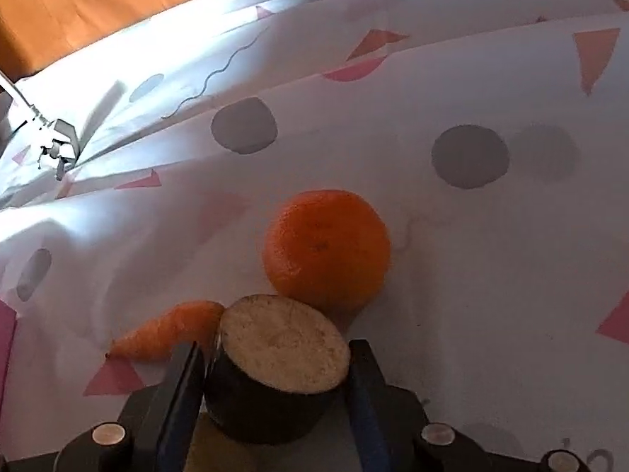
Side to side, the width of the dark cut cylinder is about 30 millimeters.
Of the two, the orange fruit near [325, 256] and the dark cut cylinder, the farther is the orange fruit.
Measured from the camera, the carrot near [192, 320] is 137 millimeters away.
